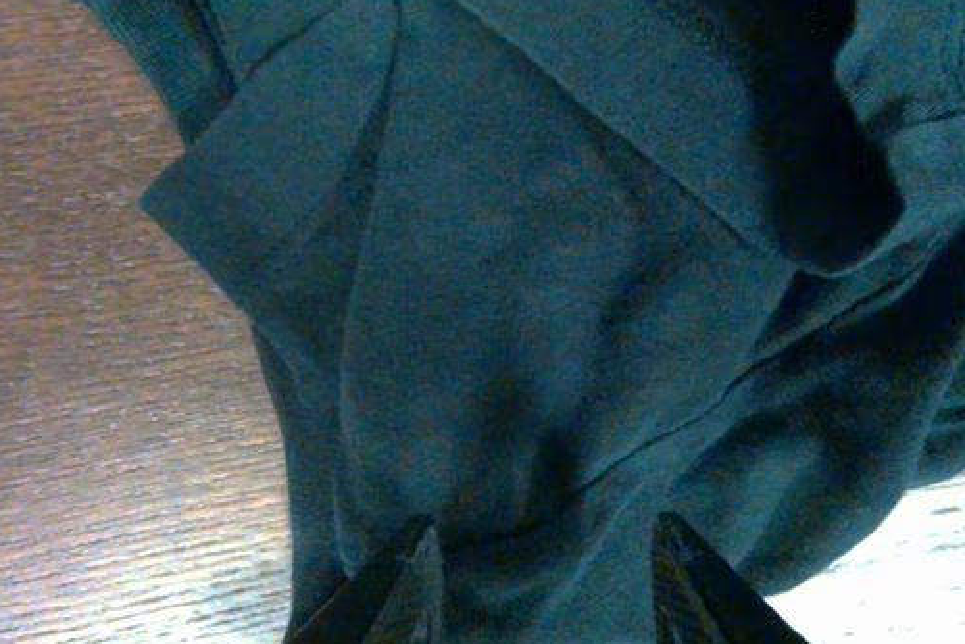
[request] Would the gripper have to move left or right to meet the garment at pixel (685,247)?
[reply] right
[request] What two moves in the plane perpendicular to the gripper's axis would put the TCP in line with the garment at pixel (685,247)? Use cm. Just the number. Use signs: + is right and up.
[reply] [2.8, 3.1]
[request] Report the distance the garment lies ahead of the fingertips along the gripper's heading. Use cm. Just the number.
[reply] 4.9
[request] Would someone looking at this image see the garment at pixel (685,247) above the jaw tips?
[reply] yes
